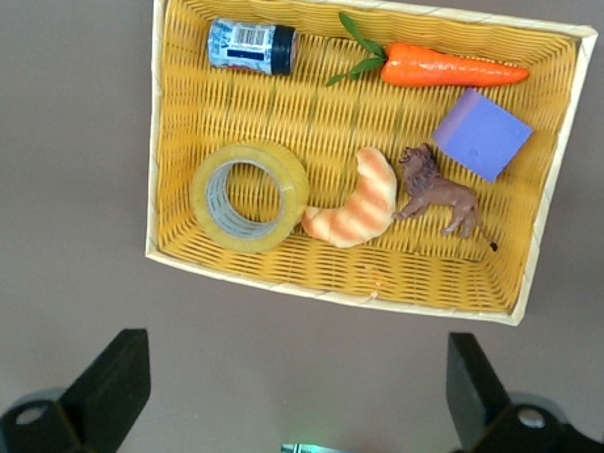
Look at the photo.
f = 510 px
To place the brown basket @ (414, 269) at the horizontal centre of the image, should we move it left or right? left
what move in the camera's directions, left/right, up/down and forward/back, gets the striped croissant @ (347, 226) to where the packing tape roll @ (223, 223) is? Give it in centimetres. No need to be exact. left: 13, then up: 0, then back: 0
